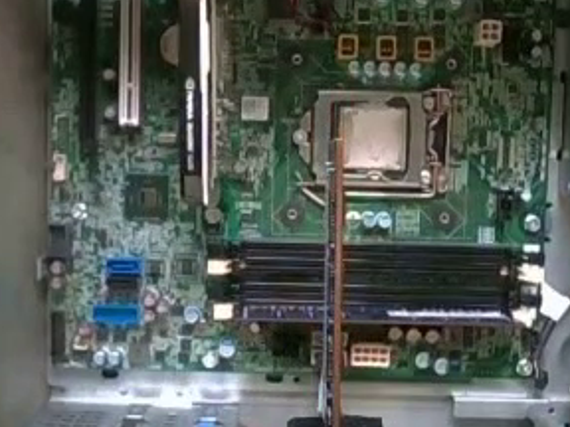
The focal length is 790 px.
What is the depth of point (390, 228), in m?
0.387
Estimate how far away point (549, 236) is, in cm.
39.6
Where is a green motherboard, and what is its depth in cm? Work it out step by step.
Location: (400, 26)
Endpoints: (52, 118), (547, 138)
Apparent span = √((547 − 52)² + (138 − 118)²) = 495 px
Physical span ≈ 24.2 cm
Depth = focal length × physical span ÷ apparent span = 790 × 24.2 ÷ 495 = 38.6 cm
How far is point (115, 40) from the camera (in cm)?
37.4
